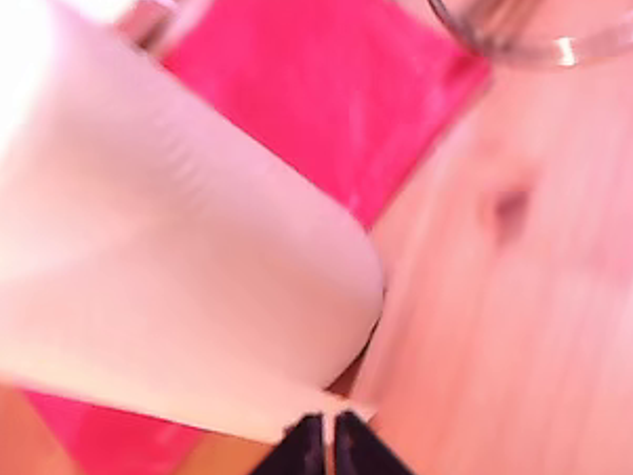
[INFO] the spot at (x=120, y=59) distance from viewpoint (m): 0.246
[INFO] the spot at (x=83, y=141) z distance from camera (m): 0.228
[INFO] range to the spot at (x=295, y=1) (m): 0.463
[INFO] range the spot at (x=295, y=1) to the spot at (x=179, y=280) (m): 0.227
[INFO] the spot at (x=314, y=139) depth beyond the spot at (x=179, y=280) (m): 0.156
